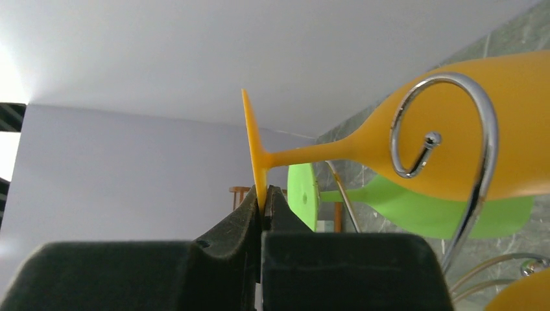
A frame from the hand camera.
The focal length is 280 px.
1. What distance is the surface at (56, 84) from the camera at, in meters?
0.680 meters, roughly.
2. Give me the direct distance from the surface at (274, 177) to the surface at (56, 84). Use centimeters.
Roughly 65.3 centimeters in a straight line.
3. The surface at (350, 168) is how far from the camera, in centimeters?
Approximately 76.9 centimeters.
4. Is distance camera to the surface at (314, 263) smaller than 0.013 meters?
No.
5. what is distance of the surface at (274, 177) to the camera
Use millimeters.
Looks like 971 millimeters.
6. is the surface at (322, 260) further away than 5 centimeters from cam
No.
